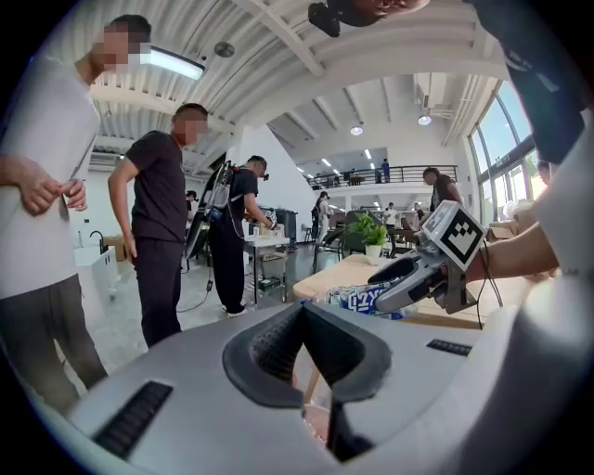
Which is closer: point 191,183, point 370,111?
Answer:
point 191,183
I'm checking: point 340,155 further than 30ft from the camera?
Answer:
no
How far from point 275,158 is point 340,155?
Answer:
15.7ft
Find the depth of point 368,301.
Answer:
0.6ft
